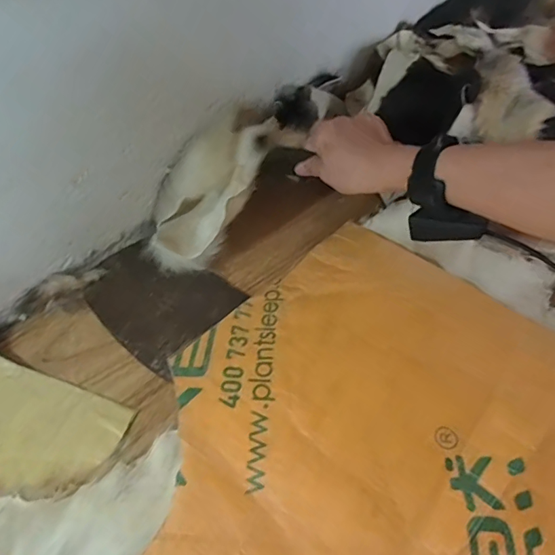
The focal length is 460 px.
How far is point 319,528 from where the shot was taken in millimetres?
356

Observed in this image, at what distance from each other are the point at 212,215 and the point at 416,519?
35.2 cm

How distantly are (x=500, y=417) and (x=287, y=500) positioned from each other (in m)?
0.19

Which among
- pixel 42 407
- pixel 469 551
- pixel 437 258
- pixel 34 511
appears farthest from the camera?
pixel 437 258

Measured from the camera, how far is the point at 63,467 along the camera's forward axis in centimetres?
41.0

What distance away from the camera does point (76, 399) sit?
45.7 cm

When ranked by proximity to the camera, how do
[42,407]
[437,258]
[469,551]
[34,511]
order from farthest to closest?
[437,258] > [42,407] > [34,511] > [469,551]

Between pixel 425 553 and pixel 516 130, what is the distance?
48.2cm

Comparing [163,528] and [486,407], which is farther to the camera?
[486,407]

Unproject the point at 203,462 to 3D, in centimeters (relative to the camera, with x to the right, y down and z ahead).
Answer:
(-6.4, 15.8, 39.6)

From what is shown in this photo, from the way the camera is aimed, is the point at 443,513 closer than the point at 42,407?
Yes

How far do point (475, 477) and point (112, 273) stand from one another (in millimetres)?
431

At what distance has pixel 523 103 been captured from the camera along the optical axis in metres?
0.58

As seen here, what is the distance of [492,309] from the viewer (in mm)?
462

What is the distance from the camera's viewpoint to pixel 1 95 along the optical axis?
0.43m

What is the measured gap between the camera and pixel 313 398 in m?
0.42

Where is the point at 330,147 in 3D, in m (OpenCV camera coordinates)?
(0.054, -0.133, 0.474)

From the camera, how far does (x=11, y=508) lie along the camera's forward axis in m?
0.37

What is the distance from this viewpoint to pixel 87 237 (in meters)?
0.54

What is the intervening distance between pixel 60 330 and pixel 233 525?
0.945 ft

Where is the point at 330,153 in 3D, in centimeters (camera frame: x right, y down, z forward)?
(5.4, -12.6, 47.0)

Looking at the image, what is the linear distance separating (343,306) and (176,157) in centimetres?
27.0

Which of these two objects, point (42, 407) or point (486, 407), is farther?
point (42, 407)
